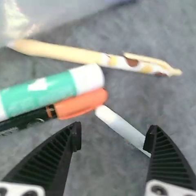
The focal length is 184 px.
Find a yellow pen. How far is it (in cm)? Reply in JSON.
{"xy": [91, 57], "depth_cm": 14.9}
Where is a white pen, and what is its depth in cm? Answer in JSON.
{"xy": [124, 130], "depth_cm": 16.1}
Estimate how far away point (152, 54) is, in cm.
17.1
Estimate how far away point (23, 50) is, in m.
0.14
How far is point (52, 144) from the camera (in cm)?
10.2
